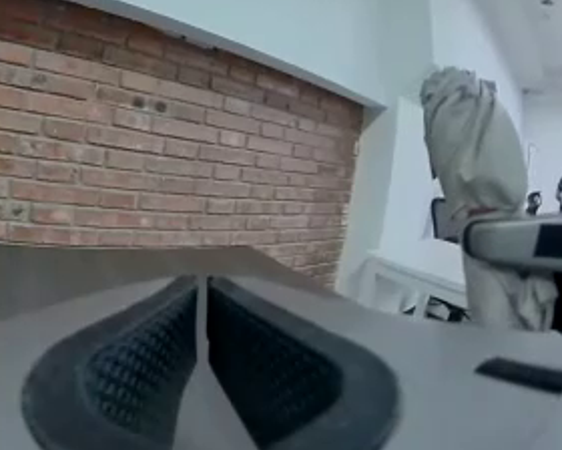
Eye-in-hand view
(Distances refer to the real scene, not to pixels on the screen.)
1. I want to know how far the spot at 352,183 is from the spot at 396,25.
0.83 metres
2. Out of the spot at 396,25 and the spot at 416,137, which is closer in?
the spot at 396,25
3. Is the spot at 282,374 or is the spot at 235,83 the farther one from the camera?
the spot at 235,83
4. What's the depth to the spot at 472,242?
0.22 metres
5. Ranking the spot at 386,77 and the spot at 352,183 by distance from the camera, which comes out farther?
the spot at 352,183
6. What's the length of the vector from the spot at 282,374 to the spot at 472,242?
0.19 metres
